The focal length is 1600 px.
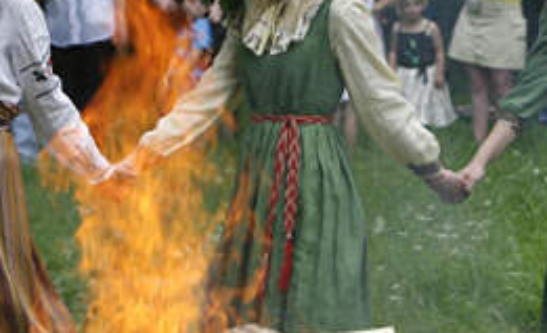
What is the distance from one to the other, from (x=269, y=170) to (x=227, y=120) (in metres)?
0.58

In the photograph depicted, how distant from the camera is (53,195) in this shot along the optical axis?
37.3ft

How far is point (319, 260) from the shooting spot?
5.44 metres

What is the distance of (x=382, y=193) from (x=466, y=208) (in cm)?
96

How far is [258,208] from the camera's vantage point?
219 inches

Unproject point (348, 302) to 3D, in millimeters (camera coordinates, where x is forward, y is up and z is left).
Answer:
(5409, -459, -254)

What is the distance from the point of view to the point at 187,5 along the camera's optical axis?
1143 centimetres

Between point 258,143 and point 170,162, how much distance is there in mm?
518

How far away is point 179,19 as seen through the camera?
11459 mm

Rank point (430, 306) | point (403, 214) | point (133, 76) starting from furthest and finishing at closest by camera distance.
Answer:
1. point (403, 214)
2. point (430, 306)
3. point (133, 76)

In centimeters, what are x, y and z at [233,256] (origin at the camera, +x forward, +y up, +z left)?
(561, -31, 14)

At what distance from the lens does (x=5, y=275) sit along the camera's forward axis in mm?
5597

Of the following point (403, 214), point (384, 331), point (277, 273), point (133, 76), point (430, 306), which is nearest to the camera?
point (384, 331)

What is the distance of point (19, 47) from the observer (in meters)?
5.71

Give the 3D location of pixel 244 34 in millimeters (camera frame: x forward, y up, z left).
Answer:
(5768, 474, 105)

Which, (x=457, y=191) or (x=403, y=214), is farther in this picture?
(x=403, y=214)

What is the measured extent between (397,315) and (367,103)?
3.17 metres

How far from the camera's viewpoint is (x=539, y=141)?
43.1 ft

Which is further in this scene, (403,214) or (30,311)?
(403,214)

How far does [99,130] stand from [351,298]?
3083 millimetres

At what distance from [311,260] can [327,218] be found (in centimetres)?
16

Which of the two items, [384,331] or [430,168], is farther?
[430,168]

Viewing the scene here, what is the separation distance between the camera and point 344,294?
5.40 m
